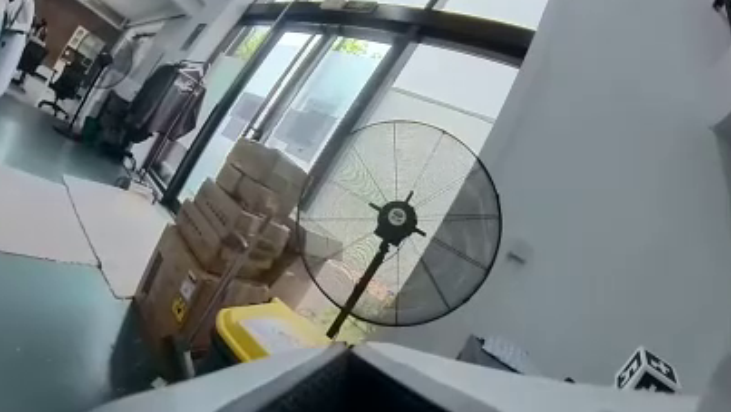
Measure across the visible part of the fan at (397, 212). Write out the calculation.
Actual span ~ 80.2 cm
Edges: (384, 121), (414, 324)
Apparent span = sqrt((414 - 384)**2 + (324 - 121)**2) = 205 px
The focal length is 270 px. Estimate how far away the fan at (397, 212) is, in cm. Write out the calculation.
Distance = focal length * actual span / apparent span = 270 * 80.2 / 205 = 105.6 cm
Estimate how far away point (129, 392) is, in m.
0.75
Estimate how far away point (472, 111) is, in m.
1.75
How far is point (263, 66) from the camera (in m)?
2.81
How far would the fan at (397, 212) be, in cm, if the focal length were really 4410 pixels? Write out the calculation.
Distance = focal length * actual span / apparent span = 4410 * 80.2 / 205 = 1725.3 cm
